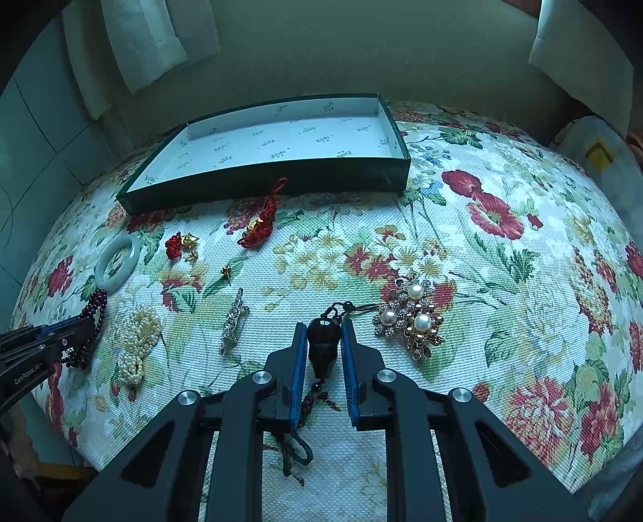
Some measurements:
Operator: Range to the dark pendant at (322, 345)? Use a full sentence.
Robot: From where the picture was taken, the dark pendant at (322, 345) is about 11.6 centimeters away.
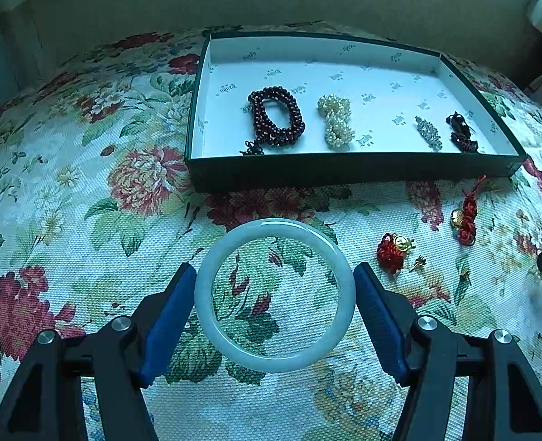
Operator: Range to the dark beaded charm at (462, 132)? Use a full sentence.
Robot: From where the picture was taken, the dark beaded charm at (462, 132) is about 24.6 centimeters away.
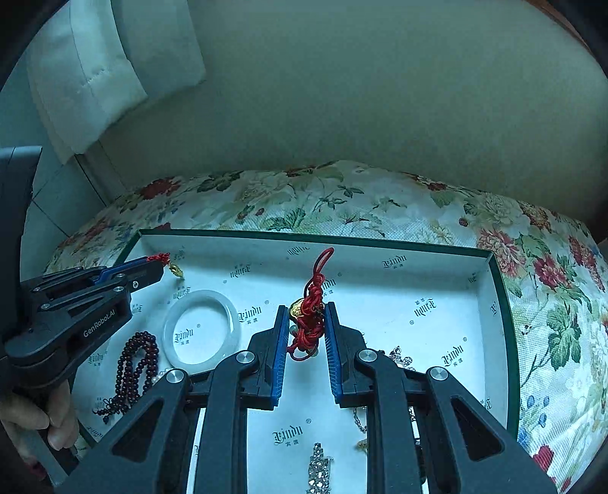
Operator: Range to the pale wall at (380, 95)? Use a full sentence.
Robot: From where the picture was taken, the pale wall at (380, 95) is about 26.0 centimeters away.
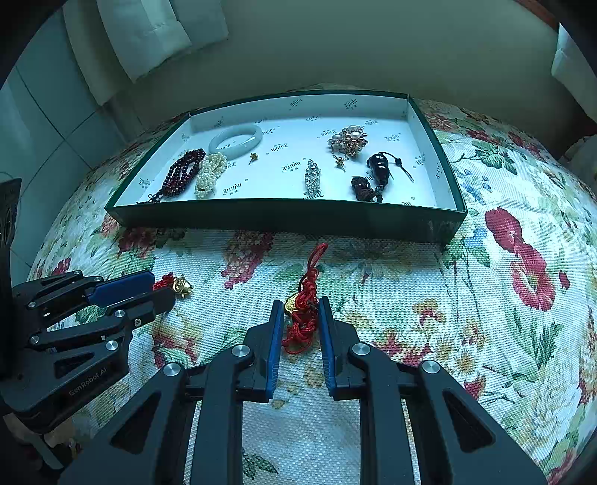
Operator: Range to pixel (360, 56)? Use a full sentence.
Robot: From where the picture was taken, pixel (360, 56) is about 34.5 centimeters away.
